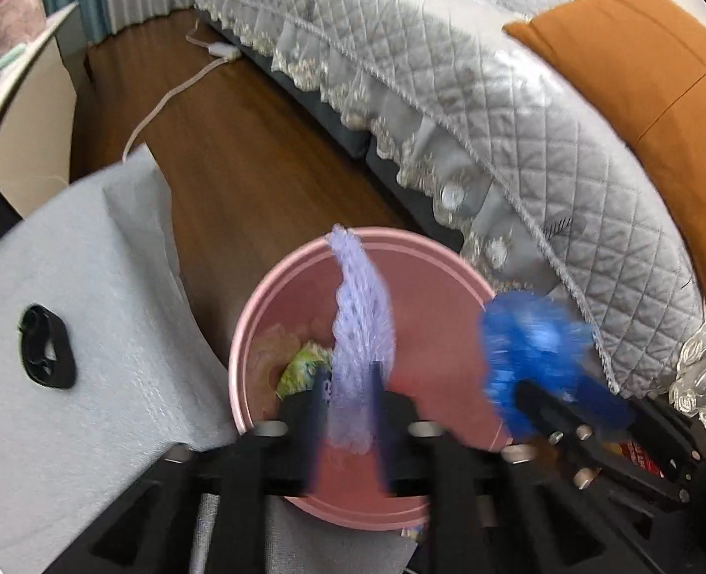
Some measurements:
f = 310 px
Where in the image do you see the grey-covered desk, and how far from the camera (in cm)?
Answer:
column 99, row 278, 17 cm
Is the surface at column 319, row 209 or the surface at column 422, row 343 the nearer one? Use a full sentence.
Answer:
Comparing how far the surface at column 319, row 209 and the surface at column 422, row 343 are from the camera, the nearer is the surface at column 422, row 343.
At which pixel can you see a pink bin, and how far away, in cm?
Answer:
column 268, row 298, 23 cm
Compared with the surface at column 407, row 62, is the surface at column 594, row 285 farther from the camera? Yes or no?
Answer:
no
